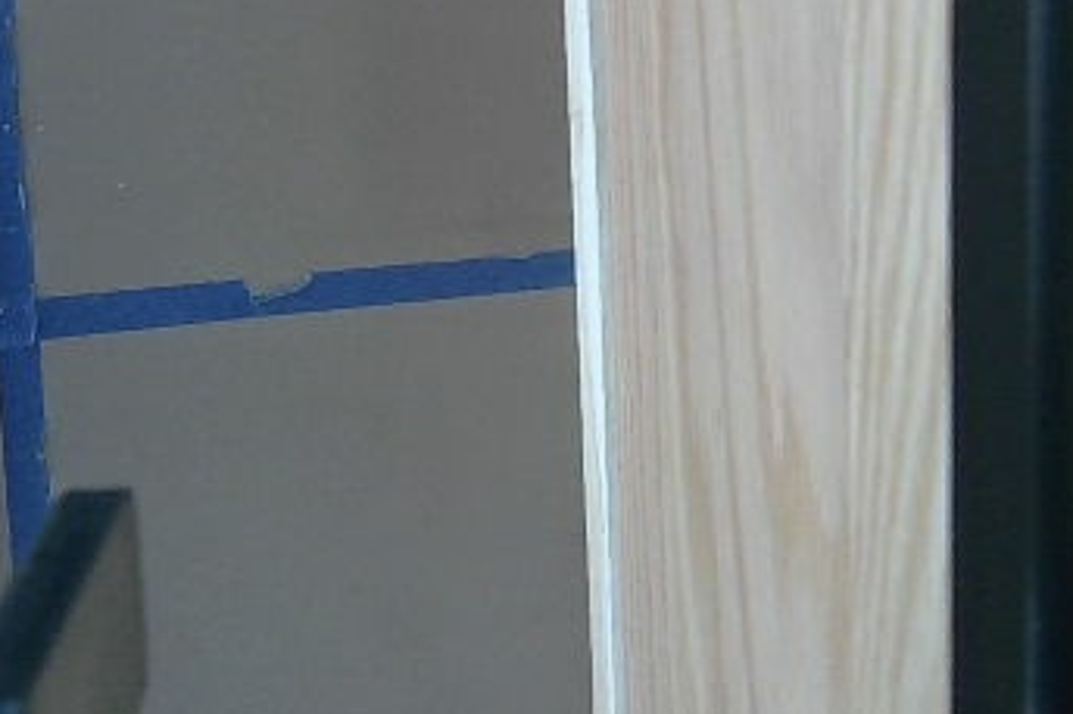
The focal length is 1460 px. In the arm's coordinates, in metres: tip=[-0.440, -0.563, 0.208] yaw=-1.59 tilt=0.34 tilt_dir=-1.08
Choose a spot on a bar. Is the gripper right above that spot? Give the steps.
Bar: at (1040, 372)
Where the gripper would land: (291, 308)
Offset right in the picture ≈ 0.028 m
Offset up in the picture ≈ 0.023 m (measured parallel to the ground, though from here the point appears below the landing spot)
Picture right, in the arm's axes = (cos(yaw), sin(yaw)) = (cos(-1.59), sin(-1.59)) = (-0.019, -1.000)
Picture up, in the arm's axes = (-sin(yaw), cos(yaw)) = (1.000, -0.019)
Move = offset right × picture right + offset up × picture up = 0.028 × (-0.019, -1.000) + 0.023 × (1.000, -0.019) = (0.022, -0.028) m
New position = tip + move = (-0.440, -0.563) + (0.022, -0.028) = (-0.418, -0.591) m
Length of the move = √(0.022² + (-0.028)²) = 0.036 m
Lined up (within 0.02 m)? 0.036 ≥ 0.02, so no
